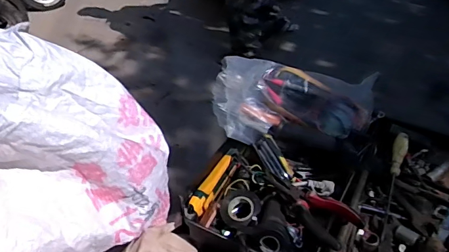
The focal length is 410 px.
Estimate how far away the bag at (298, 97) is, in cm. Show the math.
Edge pixels: (212, 90), (373, 108)
Actual size across the view ≈ 28.2 cm
Apparent size = sqrt((373 - 212)^2 + (108 - 90)^2) = 162 px
Depth = focal length * actual size / apparent size = 410 * 28.2 / 162 = 71.4 cm
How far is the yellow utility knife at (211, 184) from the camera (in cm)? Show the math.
Edge pixels: (232, 158), (193, 210)
Actual size across the view ≈ 10.6 cm
Apparent size = sqrt((232 - 193)^2 + (210 - 158)^2) = 65 px
Depth = focal length * actual size / apparent size = 410 * 10.6 / 65 = 66.9 cm
